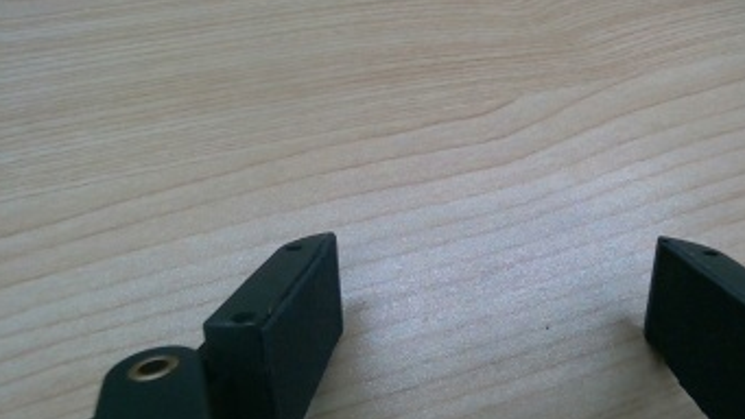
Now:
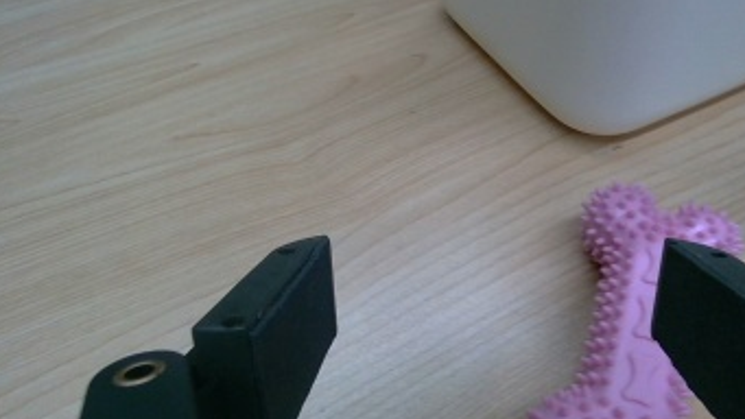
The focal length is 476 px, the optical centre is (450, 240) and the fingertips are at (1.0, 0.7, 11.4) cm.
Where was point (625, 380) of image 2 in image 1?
out of view
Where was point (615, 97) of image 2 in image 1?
out of view
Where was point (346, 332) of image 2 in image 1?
[577, 225]
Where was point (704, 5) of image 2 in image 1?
out of view
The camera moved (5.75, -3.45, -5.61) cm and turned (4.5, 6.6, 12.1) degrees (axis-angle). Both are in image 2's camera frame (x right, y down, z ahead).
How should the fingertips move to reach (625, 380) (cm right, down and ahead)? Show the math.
Match in image 1: out of view, so can't triangulate
Estimated depth ≈ 13.7 cm
Right of the camera = (x − centre x) × depth ÷ focal length = (625 − 450) × 13.7 ÷ 476 = 5.0 cm
Down from the camera = (y − centre y) × depth ÷ focal length = (380 − 240) × 13.7 ÷ 476 = 4.0 cm
Offset = (right, down, depth) − fingertips = (5.0, 4.0, 13.7) − (1.0, 0.7, 11.4) = (4.0, 3.3, 2.3) cm
Between the fingers? no
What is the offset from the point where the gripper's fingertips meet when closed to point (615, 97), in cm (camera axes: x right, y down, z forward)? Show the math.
Match in image 1: out of view, so can't triangulate
Estimated depth ≈ 20.4 cm
Right of the camera = (x − centre x) × depth ÷ focal length = (615 − 450) × 20.4 ÷ 476 = 7.1 cm
Down from the camera = (y − centre y) × depth ÷ focal length = (97 − 240) × 20.4 ÷ 476 = -6.1 cm
Offset = (right, down, depth) − fingertips = (7.1, -6.1, 20.4) − (1.0, 0.7, 11.4) = (6.1, -6.8, 9.0) cm
Between the fingers? no
